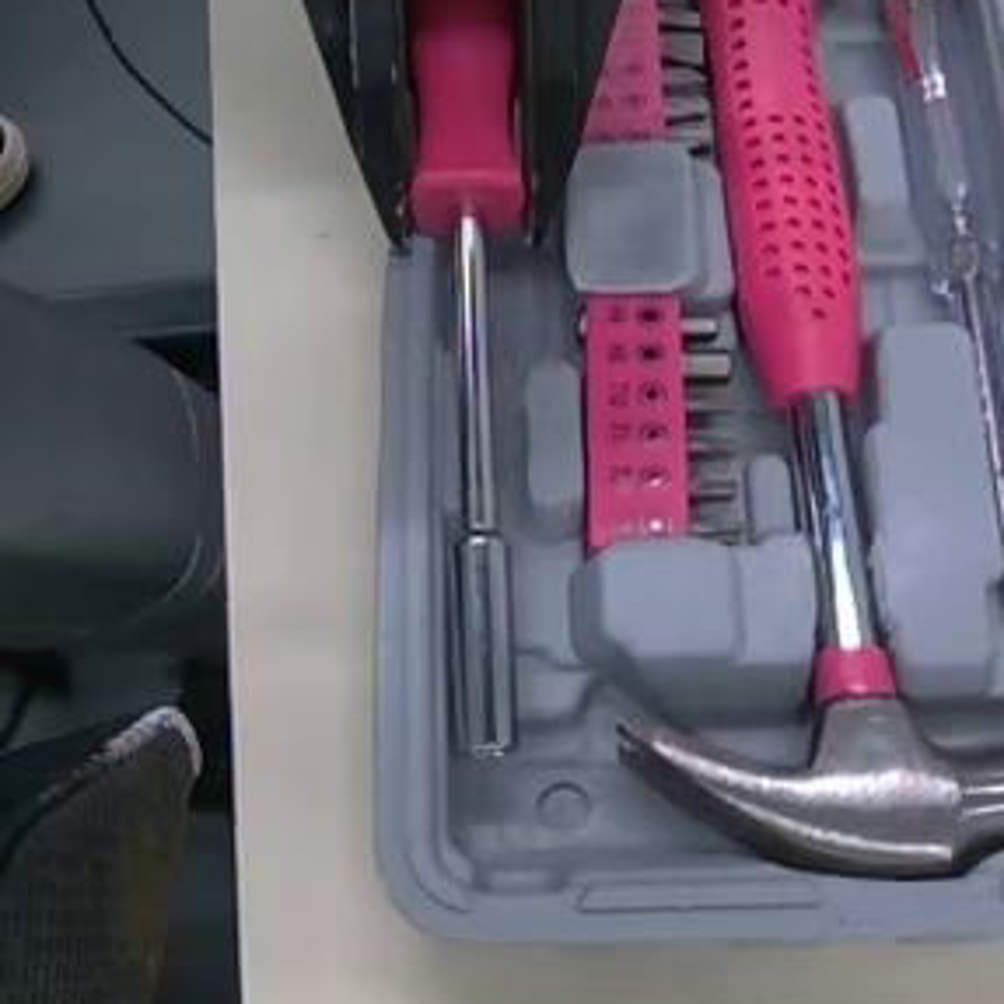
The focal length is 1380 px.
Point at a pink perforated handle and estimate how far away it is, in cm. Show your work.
Pixel: (788, 229)
Edges: (724, 174), (838, 158)
Apparent size = √((838 - 724)² + (174 - 158)²) = 115 px
Actual size ≈ 2.0 cm
Distance = focal length · actual size / apparent size = 1380 · 2.0 / 115 = 24.0 cm
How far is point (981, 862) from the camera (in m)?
0.20
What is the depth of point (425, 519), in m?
0.21
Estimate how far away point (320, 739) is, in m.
0.22
